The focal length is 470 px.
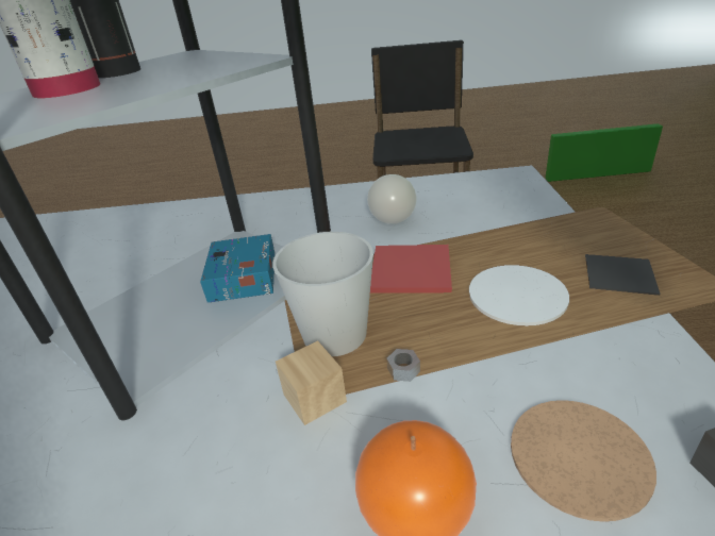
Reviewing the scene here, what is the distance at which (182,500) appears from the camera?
0.341 meters

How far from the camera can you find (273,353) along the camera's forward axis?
0.460m

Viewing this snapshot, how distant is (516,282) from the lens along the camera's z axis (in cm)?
51.3

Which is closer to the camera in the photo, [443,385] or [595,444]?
[595,444]

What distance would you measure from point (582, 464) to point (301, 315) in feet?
0.803

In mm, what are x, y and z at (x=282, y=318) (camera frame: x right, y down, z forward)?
(-80, 54, 504)

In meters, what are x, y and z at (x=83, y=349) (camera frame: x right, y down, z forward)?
(-0.208, 0.062, 0.362)

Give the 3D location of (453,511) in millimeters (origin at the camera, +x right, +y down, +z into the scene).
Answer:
(54, 137, 266)

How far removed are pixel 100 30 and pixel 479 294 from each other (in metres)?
0.433

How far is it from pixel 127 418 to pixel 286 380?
0.488 feet

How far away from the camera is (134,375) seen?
442mm

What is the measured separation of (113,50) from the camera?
42.6 centimetres

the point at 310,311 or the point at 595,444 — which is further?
the point at 310,311

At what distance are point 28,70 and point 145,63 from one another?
13.4cm

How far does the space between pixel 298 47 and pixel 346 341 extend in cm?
27.3

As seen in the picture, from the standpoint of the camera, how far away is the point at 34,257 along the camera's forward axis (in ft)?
1.037

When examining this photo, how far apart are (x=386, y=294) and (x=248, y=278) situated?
0.152 meters

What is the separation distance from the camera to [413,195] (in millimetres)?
625

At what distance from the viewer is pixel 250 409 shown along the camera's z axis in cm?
40.5

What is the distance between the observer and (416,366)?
41.3cm
